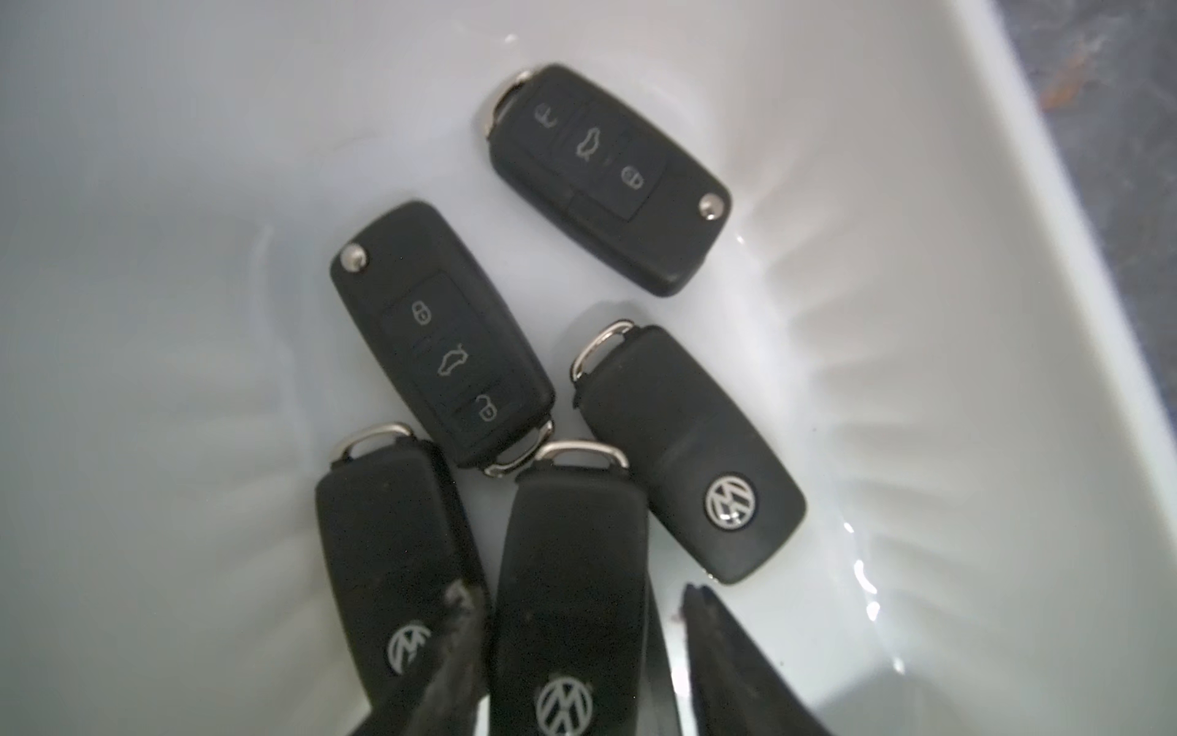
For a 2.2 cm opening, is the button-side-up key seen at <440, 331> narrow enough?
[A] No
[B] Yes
[A] No
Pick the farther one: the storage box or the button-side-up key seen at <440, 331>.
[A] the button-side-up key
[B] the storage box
[A] the button-side-up key
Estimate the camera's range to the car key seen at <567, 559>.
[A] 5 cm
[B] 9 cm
[B] 9 cm
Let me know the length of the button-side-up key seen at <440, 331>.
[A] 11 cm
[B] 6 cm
[B] 6 cm
